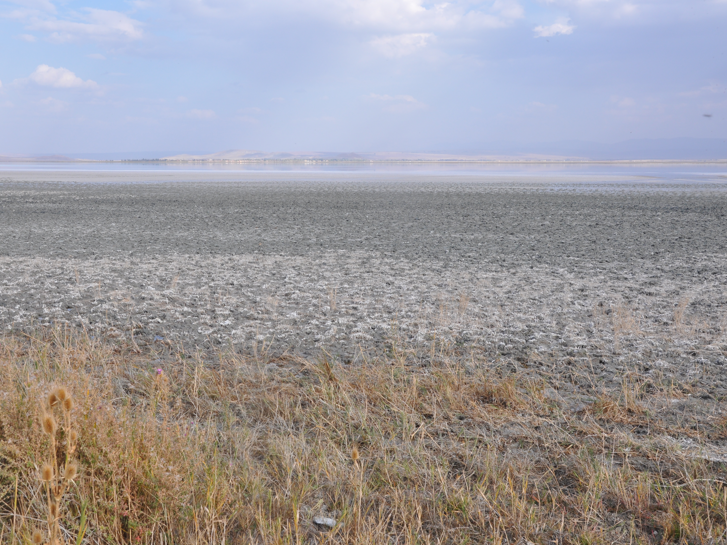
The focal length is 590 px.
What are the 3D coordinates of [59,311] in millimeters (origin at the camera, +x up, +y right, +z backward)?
(-434, -3370, -6455)

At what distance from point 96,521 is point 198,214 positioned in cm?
1543

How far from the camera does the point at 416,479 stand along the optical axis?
3092 mm

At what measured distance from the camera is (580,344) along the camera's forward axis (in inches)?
216

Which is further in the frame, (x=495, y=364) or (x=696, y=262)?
(x=696, y=262)

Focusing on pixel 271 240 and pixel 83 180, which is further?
pixel 83 180

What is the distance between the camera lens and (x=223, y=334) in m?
5.78

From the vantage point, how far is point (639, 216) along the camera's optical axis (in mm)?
16720

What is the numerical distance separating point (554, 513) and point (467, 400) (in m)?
1.30

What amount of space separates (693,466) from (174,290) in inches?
241

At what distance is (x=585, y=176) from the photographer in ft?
146

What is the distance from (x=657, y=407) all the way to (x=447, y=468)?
1.75 metres

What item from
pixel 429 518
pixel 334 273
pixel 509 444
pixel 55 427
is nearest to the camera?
pixel 55 427

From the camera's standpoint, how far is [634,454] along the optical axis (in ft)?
11.1

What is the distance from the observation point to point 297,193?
25450 mm

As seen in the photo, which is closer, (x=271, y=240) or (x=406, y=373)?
(x=406, y=373)

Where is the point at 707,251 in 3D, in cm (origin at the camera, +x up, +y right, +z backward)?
(38, 618, -1077)

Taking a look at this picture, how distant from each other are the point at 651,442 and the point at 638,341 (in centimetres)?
225

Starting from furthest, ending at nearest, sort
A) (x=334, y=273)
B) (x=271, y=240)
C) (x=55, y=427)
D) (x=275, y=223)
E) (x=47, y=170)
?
(x=47, y=170), (x=275, y=223), (x=271, y=240), (x=334, y=273), (x=55, y=427)

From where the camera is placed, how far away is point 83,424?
2679mm

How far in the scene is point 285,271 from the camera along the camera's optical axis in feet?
29.4

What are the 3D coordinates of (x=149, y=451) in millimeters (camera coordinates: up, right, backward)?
(-825, -984, -2685)

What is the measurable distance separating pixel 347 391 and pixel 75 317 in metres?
3.59
